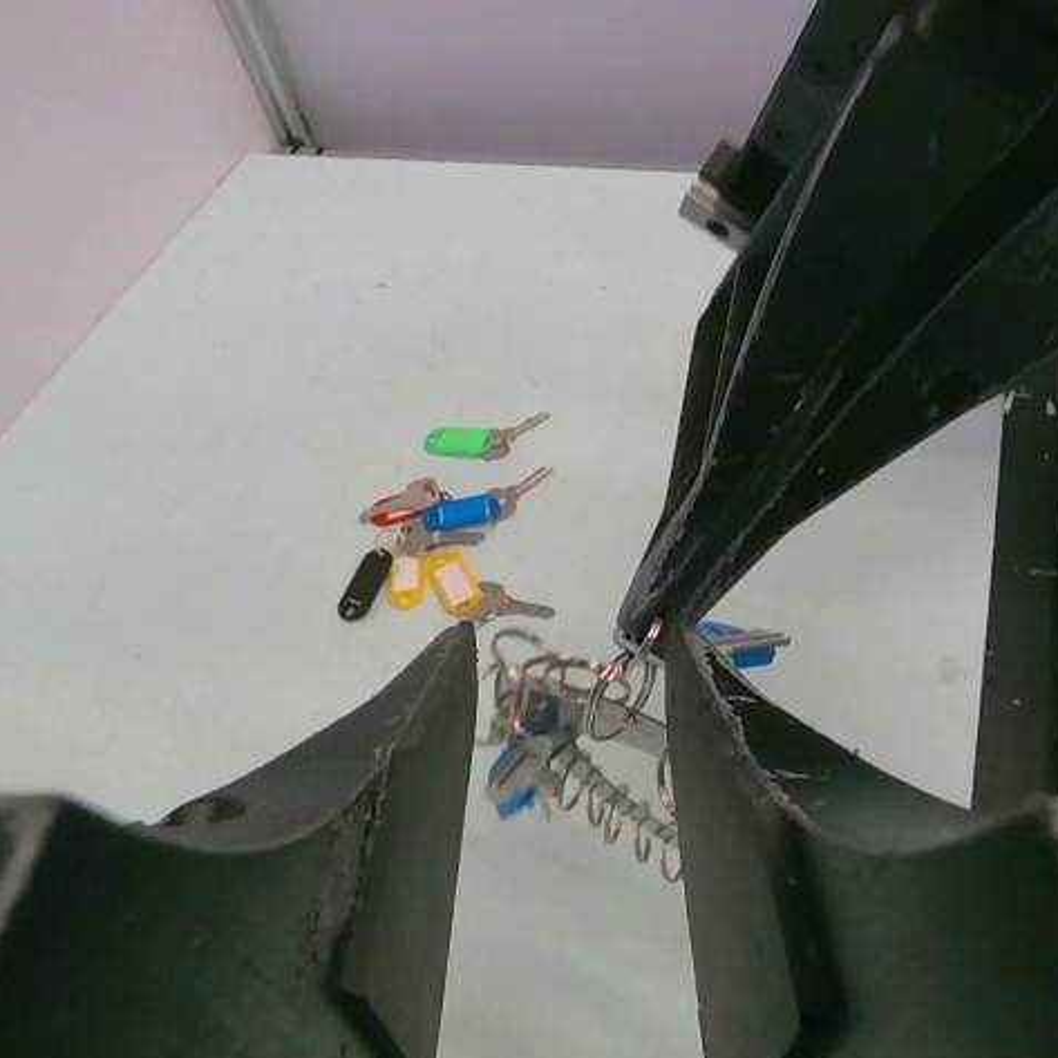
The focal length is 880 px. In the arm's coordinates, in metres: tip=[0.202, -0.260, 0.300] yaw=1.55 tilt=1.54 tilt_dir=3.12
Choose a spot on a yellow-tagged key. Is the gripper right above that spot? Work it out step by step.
Yellow-tagged key: at (452, 580)
Where the gripper would land: (686, 985)
Gap right in the picture ≈ -0.118 m
Gap up in the picture ≈ 0.219 m
Picture right, in the arm's axes = (cos(yaw), sin(yaw)) = (cos(1.55), sin(1.55)) = (0.021, 1.000)
Picture up, in the arm's axes = (-sin(yaw), cos(yaw)) = (-1.000, 0.021)
Move = gap right × picture right + gap up × picture up = -0.118 × (0.021, 1.000) + 0.219 × (-1.000, 0.021) = (-0.221, -0.113) m
Target = tip + move = (0.202, -0.260) + (-0.221, -0.113) = (-0.019, -0.373) m
Distance to move = √((-0.221)² + (-0.113)²) = 0.248 m
Lined up (within 0.02 m)? 0.248 ≥ 0.02, so no
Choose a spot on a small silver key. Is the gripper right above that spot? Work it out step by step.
Small silver key: at (513, 435)
Where the gripper would land: (686, 985)
Gap right in the picture ≈ -0.086 m
Gap up in the picture ≈ 0.332 m
Picture right, in the arm's axes = (cos(yaw), sin(yaw)) = (cos(1.55), sin(1.55)) = (0.021, 1.000)
Picture up, in the arm's axes = (-sin(yaw), cos(yaw)) = (-1.000, 0.021)
Move = gap right × picture right + gap up × picture up = -0.086 × (0.021, 1.000) + 0.332 × (-1.000, 0.021) = (-0.334, -0.079) m
Target = tip + move = (0.202, -0.260) + (-0.334, -0.079) = (-0.132, -0.339) m
Distance to move = √((-0.334)² + (-0.079)²) = 0.343 m
Lined up (within 0.02 m)? 0.343 ≥ 0.02, so no
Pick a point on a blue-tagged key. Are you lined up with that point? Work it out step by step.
Blue-tagged key: at (468, 513)
Where the gripper would land: (686, 985)
Gap right in the picture ≈ -0.109 m
Gap up in the picture ≈ 0.263 m
Picture right, in the arm's axes = (cos(yaw), sin(yaw)) = (cos(1.55), sin(1.55)) = (0.021, 1.000)
Picture up, in the arm's axes = (-sin(yaw), cos(yaw)) = (-1.000, 0.021)
Move = gap right × picture right + gap up × picture up = -0.109 × (0.021, 1.000) + 0.263 × (-1.000, 0.021) = (-0.265, -0.103) m
Target = tip + move = (0.202, -0.260) + (-0.265, -0.103) = (-0.063, -0.363) m
Distance to move = √((-0.265)² + (-0.103)²) = 0.284 m
Lined up (within 0.02 m)? 0.284 ≥ 0.02, so no
